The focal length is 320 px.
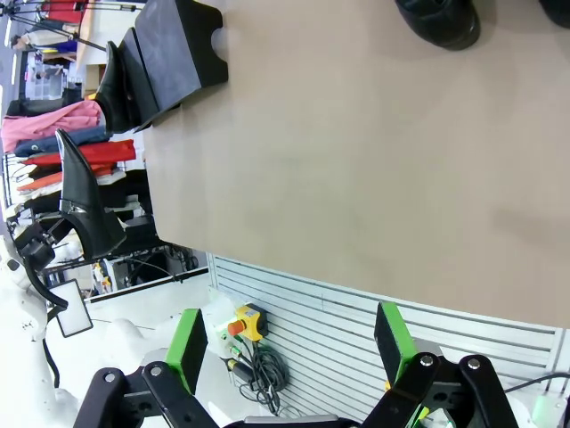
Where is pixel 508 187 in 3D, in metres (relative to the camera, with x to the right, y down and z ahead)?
(0.217, -0.030, 0.264)

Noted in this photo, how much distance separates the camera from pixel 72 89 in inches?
219.08

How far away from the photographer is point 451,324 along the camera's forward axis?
1.529ft

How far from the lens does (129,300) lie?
108.7 centimetres

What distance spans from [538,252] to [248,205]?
469 millimetres

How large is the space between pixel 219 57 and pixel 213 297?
2.476 feet

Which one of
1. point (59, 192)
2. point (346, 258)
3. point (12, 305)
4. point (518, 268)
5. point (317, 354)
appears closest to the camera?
point (518, 268)

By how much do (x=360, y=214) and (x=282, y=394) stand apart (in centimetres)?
73.6

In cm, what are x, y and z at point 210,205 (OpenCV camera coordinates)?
(-16.6, -2.9, 69.6)

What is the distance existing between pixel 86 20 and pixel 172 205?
9.894 ft

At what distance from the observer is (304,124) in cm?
45.0

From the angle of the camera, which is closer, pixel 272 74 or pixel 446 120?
pixel 446 120

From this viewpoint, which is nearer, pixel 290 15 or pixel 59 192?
pixel 290 15

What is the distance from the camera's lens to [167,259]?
11.565 ft

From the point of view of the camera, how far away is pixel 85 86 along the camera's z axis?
524.6cm

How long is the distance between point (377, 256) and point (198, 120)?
492 millimetres

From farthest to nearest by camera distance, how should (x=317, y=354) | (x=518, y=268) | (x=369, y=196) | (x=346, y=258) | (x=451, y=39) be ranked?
(x=317, y=354) > (x=346, y=258) > (x=369, y=196) > (x=518, y=268) > (x=451, y=39)

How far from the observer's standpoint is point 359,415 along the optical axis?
661 millimetres

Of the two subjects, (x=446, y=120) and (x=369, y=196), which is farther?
(x=369, y=196)

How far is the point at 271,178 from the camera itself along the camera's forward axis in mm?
526

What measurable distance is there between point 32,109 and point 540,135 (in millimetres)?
2420

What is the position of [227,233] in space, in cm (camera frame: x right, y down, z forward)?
(-12.2, 3.0, 66.6)

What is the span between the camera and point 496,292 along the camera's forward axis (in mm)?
288
